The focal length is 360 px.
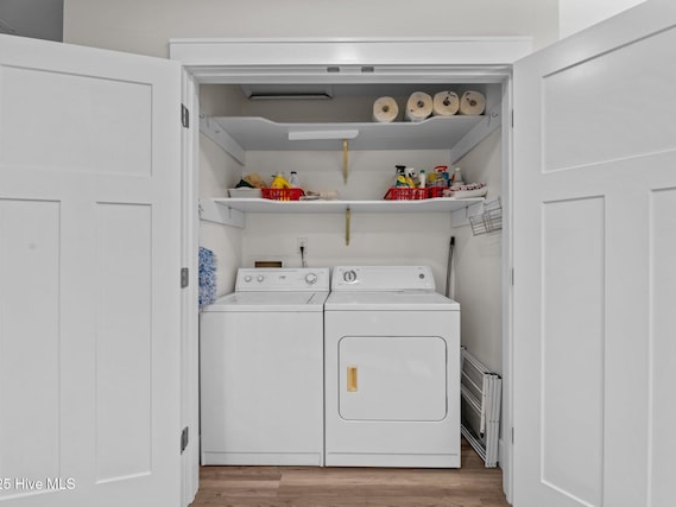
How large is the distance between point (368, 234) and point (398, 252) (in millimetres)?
255

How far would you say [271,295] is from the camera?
2371mm

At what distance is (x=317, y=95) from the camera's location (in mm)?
2657

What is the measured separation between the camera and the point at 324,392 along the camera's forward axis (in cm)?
185

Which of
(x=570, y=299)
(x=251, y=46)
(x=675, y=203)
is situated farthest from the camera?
(x=251, y=46)

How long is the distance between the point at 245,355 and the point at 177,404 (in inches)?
16.0

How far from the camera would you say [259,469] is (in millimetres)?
1877

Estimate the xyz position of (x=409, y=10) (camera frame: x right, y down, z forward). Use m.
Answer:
(0.31, -1.06, 1.56)

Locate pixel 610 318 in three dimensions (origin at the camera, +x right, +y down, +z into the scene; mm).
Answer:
(924, 222, 1208)

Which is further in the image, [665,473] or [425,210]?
[425,210]

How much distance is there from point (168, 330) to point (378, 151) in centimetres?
188

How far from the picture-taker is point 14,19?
76.4 inches

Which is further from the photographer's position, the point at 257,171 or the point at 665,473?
the point at 257,171

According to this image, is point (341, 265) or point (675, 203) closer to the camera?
point (675, 203)

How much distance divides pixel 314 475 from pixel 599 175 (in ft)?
5.96

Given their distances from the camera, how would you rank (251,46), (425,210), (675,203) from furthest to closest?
(425,210)
(251,46)
(675,203)

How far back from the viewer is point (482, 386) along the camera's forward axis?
74.3 inches

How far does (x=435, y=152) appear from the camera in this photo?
266cm

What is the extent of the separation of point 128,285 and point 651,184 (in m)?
1.86

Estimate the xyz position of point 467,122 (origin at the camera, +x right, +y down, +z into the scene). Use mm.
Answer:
(776, -782, 2151)

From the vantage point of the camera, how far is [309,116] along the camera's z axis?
2.70 metres

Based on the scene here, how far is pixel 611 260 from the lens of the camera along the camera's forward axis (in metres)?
1.20

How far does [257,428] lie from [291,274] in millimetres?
966
